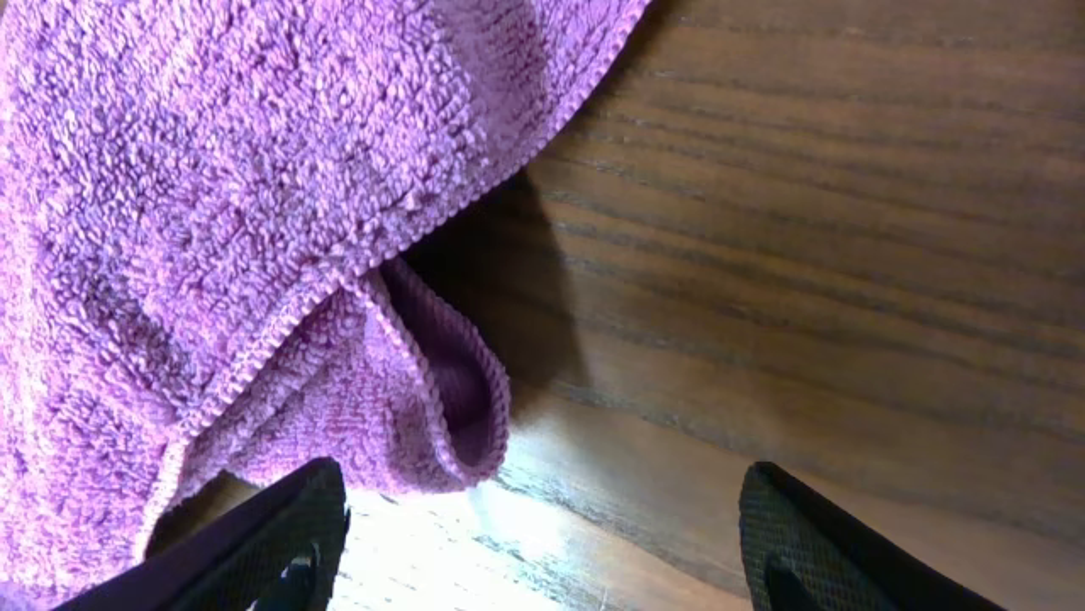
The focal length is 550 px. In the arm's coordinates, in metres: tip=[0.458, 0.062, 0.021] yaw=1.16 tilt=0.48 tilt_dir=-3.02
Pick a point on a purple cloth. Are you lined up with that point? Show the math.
Purple cloth: pixel (246, 138)
Where the gripper would land: (572, 454)
Gap right in the picture: about -0.052 m
Gap up in the picture: about 0.065 m
Picture right, in the arm's axes = (cos(yaw), sin(yaw)) = (cos(1.16), sin(1.16)) = (0.399, 0.917)
Picture up, in the arm's axes = (-sin(yaw), cos(yaw)) = (-0.917, 0.399)
Move = gap right * picture right + gap up * picture up = -0.052 * (0.399, 0.917) + 0.065 * (-0.917, 0.399) = (-0.080, -0.022) m
Goal = tip + move = (0.458, 0.062) + (-0.080, -0.022) = (0.378, 0.040) m
Distance to move = sqrt((-0.080)^2 + (-0.022)^2) = 0.083 m
Lined up (within 0.02 m)? 0.083 >= 0.02, so no
